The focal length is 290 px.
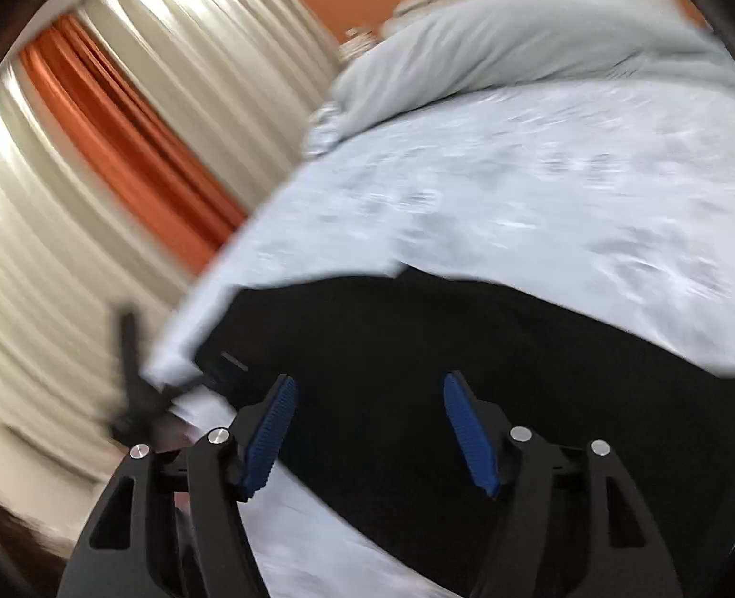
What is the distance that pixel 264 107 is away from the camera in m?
1.376

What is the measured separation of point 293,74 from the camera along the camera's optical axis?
1.428 m

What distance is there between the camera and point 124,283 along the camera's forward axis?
1.002 metres

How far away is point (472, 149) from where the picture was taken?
1.366ft

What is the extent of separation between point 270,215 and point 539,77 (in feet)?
2.712

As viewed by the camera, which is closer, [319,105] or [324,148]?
[324,148]

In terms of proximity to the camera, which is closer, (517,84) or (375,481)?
(375,481)

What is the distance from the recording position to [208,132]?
1194mm

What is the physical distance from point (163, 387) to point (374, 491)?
0.193 m

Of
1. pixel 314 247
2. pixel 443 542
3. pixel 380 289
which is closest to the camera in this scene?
pixel 443 542

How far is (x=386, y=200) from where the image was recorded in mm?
452

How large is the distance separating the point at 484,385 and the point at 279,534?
0.224 metres

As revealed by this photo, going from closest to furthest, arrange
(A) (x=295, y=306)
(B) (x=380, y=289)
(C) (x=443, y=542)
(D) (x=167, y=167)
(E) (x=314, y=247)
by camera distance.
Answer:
(C) (x=443, y=542)
(B) (x=380, y=289)
(A) (x=295, y=306)
(E) (x=314, y=247)
(D) (x=167, y=167)

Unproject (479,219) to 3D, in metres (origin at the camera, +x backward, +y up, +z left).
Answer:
(-0.307, 0.090, -0.126)

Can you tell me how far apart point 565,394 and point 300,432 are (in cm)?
22.9

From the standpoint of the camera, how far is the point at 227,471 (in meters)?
0.063

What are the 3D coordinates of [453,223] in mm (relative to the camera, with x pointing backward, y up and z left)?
(-327, 89, -102)

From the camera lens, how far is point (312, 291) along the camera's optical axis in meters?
0.385

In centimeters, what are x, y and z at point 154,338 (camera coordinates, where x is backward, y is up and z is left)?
(-112.7, -18.7, 102.4)

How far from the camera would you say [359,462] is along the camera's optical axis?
20.6 centimetres

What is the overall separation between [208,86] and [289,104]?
0.533 metres

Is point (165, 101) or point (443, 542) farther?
point (165, 101)

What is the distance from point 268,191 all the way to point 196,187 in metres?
0.439
